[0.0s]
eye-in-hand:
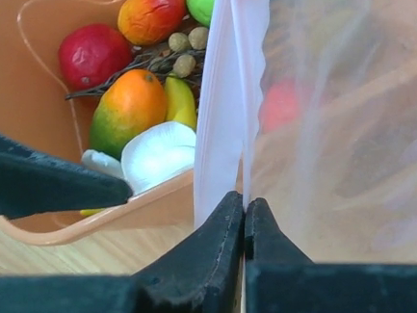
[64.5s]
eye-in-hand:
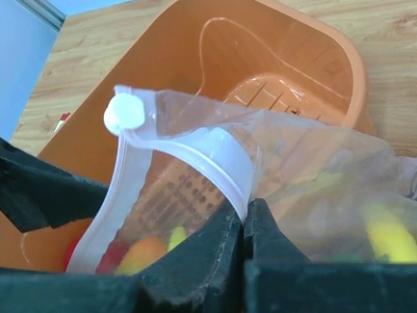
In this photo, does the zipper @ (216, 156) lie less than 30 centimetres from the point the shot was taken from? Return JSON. {"estimate": true}
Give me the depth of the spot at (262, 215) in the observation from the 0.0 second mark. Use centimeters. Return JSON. {"estimate_cm": 12.0}
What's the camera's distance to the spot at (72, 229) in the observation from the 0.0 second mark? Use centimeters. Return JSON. {"estimate_cm": 28.7}
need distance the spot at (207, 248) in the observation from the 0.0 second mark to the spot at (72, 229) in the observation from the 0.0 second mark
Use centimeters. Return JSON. {"estimate_cm": 21.3}
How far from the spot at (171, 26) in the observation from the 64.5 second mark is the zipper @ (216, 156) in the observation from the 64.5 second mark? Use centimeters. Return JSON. {"estimate_cm": 38.5}
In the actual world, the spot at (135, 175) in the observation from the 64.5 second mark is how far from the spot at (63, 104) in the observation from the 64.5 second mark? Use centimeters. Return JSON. {"estimate_cm": 66.9}
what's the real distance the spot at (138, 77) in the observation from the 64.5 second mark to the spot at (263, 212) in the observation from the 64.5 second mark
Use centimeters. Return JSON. {"estimate_cm": 41.9}
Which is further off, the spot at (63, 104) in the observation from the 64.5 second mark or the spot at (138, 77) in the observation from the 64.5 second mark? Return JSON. {"estimate": "spot at (63, 104) in the observation from the 64.5 second mark"}
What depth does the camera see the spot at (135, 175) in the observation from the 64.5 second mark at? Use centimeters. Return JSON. {"estimate_cm": 19.1}
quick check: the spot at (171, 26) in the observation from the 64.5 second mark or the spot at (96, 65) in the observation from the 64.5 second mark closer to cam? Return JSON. {"estimate": "spot at (171, 26) in the observation from the 64.5 second mark"}
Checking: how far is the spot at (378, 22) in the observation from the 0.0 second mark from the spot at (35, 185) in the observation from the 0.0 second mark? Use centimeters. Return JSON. {"estimate_cm": 31.9}
